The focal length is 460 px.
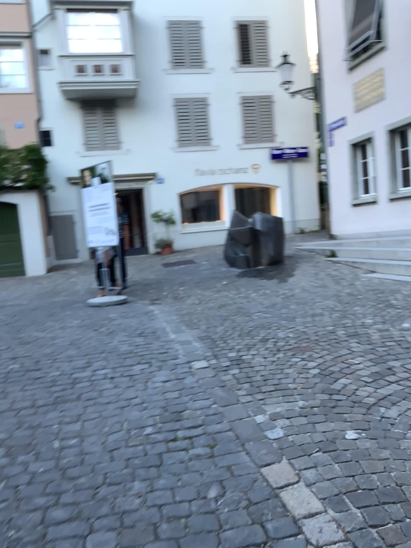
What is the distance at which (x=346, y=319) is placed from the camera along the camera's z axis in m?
4.74

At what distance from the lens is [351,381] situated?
319cm

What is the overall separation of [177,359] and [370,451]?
2.14m

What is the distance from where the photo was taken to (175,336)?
4.97m

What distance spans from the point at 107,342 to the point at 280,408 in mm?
2503

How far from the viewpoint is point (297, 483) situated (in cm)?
213

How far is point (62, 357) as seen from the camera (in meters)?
4.48

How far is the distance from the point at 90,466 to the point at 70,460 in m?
0.15

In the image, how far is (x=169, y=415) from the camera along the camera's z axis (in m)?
3.02

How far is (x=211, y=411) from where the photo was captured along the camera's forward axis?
3023 mm

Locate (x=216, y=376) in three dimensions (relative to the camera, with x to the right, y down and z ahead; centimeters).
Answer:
(9, 86, 364)

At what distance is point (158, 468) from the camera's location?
239 centimetres

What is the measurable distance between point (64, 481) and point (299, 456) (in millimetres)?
1208

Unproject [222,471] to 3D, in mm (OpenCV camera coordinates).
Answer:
(91, 1020, 2311)

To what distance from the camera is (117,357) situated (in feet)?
14.3

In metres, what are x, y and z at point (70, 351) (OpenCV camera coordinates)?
(-1.36, 0.84, 4.67)

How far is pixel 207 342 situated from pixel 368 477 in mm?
2592
